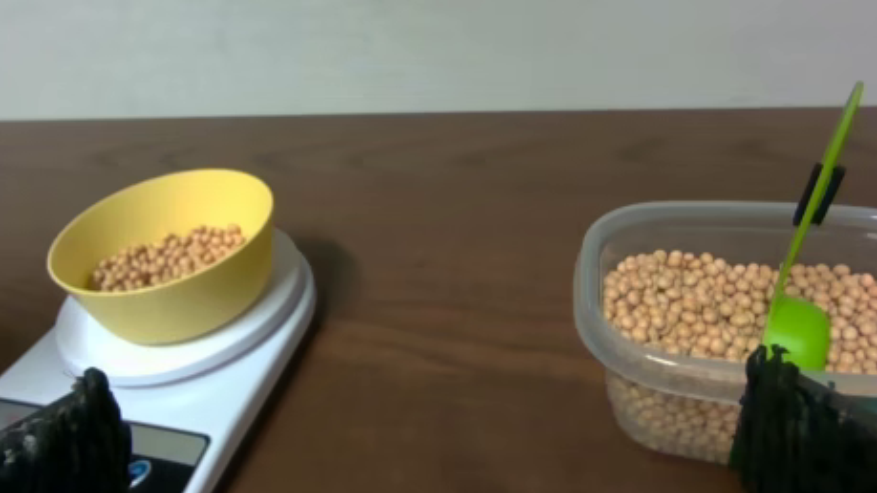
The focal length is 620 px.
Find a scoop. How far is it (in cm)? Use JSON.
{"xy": [799, 325], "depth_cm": 24.4}
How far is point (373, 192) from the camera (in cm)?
50.9
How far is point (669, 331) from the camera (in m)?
0.252
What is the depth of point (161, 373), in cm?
30.5
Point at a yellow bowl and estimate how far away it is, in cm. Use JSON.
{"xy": [167, 312], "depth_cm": 29.7}
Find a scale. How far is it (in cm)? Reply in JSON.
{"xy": [192, 386], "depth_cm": 31.1}
